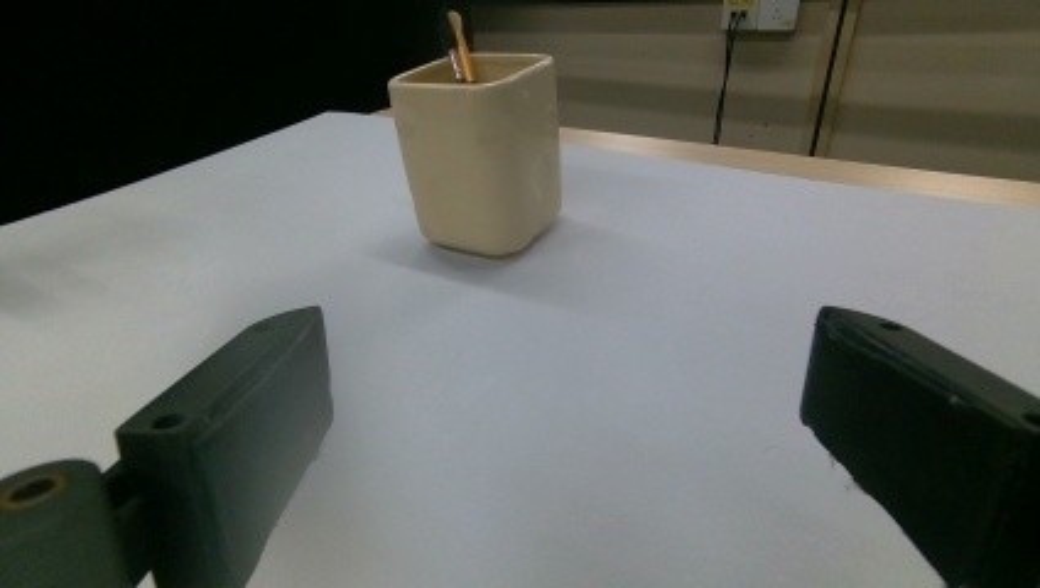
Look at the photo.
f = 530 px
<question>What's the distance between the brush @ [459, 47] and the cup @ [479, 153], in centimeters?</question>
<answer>Approximately 10 centimeters.</answer>
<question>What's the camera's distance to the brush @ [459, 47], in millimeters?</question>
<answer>Approximately 350 millimeters.</answer>
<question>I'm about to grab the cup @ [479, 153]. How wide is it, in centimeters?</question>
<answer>Approximately 9 centimeters.</answer>
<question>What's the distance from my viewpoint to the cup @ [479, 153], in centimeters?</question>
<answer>Approximately 30 centimeters.</answer>
